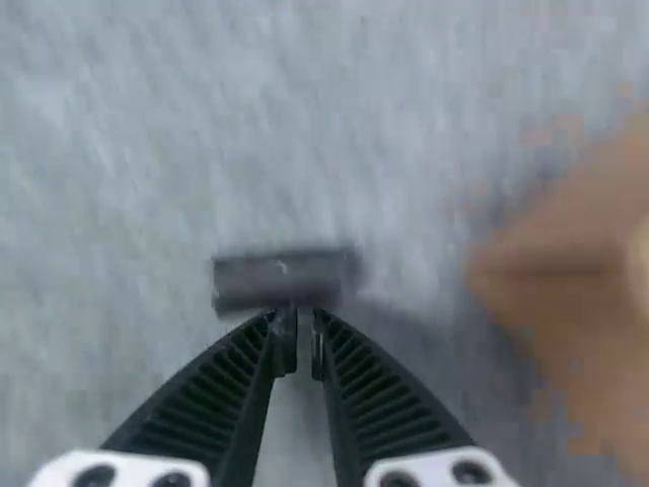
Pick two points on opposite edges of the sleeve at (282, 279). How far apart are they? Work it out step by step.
Physical size ≈ 4.5 cm
Edge pixels: (213, 285), (360, 273)
Size in pixels = sqrt((360 - 213)^2 + (285 - 273)^2) = 147 px
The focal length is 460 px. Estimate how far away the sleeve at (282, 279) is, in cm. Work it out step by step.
Depth = focal length * physical size / size in pixels = 460 * 4.5 / 147 = 14.1 cm
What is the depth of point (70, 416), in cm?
13.0
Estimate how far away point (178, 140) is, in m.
0.14
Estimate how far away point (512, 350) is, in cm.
15.0
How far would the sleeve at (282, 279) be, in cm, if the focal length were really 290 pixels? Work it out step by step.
Depth = focal length * physical size / size in pixels = 290 * 4.5 / 147 = 8.9 cm
